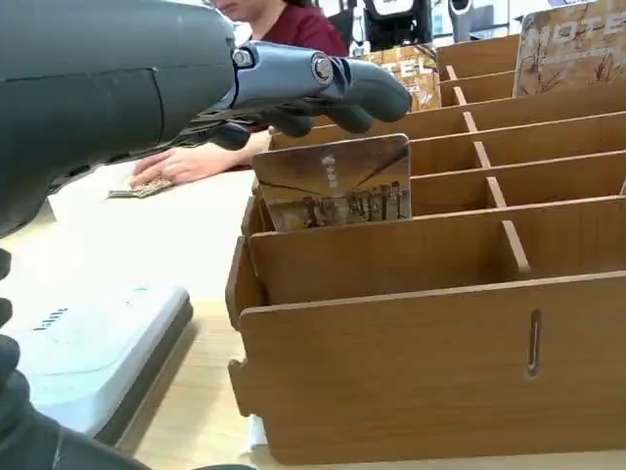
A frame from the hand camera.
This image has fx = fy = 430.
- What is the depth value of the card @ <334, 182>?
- 139mm
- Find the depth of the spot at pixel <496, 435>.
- 138mm
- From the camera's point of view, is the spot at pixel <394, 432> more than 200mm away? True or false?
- false
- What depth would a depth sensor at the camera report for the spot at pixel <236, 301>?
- 136mm
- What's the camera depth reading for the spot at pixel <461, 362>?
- 126mm
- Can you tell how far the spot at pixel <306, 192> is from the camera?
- 142mm
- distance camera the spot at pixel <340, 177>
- 138mm
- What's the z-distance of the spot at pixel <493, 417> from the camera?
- 134mm
